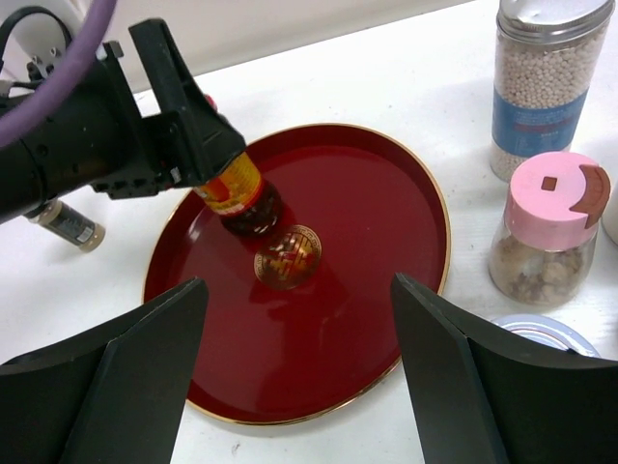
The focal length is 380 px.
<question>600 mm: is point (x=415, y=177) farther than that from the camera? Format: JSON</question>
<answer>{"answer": false}</answer>
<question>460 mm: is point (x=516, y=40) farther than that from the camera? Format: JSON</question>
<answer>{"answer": false}</answer>
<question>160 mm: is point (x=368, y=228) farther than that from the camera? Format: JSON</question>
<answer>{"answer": true}</answer>
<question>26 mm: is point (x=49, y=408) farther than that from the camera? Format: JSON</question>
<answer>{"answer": true}</answer>
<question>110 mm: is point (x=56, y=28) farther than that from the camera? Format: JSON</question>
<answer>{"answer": true}</answer>
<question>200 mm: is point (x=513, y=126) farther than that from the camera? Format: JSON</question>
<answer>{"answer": true}</answer>
